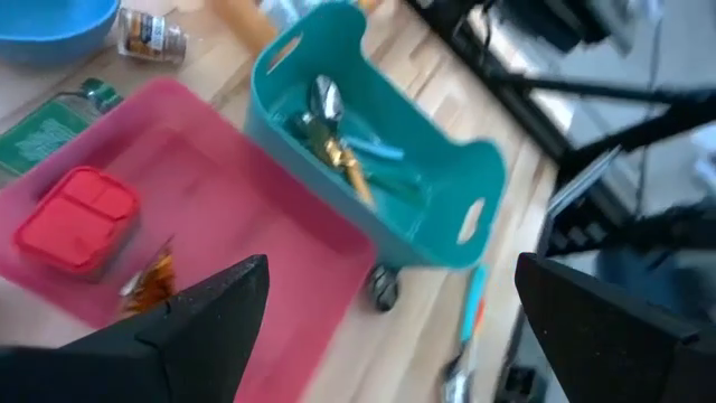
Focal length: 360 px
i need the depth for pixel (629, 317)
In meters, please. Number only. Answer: 0.067
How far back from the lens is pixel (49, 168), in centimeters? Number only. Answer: 25.1
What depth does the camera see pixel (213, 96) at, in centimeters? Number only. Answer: 38.9
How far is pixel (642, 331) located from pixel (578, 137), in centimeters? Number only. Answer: 80.5
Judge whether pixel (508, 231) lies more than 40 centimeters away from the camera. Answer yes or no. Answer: Yes
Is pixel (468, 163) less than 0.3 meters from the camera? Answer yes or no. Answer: No
